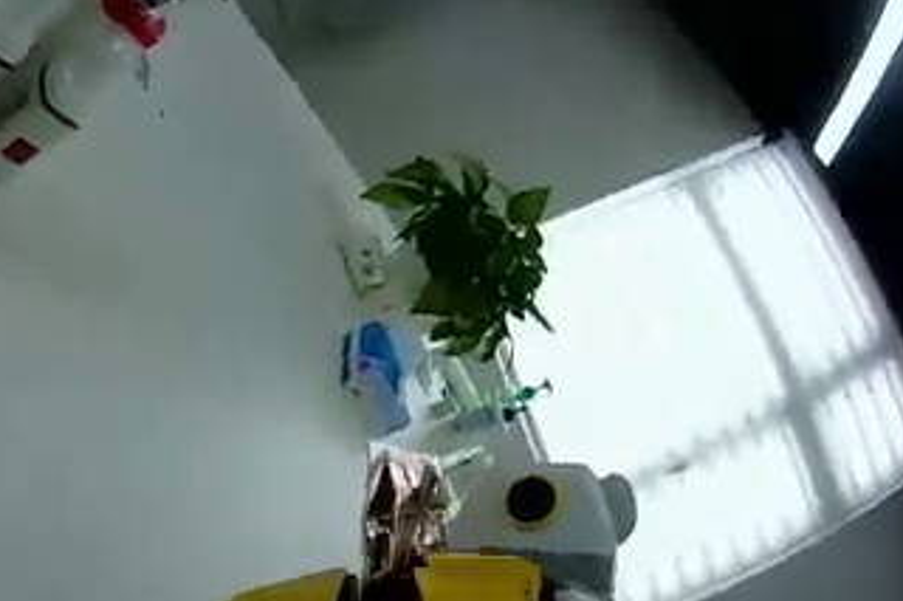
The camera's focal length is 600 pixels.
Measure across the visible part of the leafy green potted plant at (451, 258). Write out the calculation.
Real span ≈ 28.6 cm
Edge pixels: (389, 260), (544, 257)
Apparent span = sqrt((544 - 389)^2 + (260 - 257)^2) = 155 px
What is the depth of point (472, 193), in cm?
108.4
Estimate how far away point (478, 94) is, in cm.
275.0
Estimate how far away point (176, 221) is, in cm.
48.2
